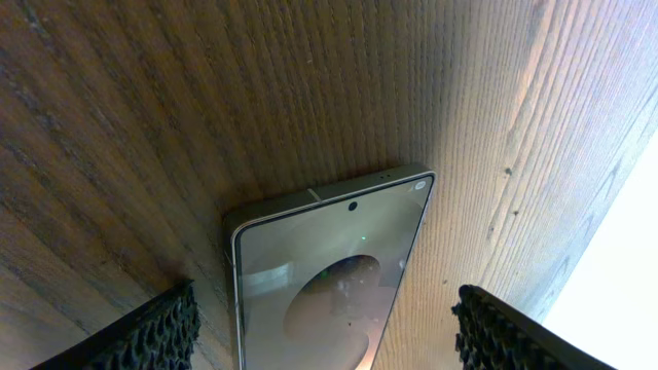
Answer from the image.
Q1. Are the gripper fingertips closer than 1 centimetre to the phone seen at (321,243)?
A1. nope

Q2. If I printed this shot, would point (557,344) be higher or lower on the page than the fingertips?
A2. lower

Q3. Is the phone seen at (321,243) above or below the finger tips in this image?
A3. above

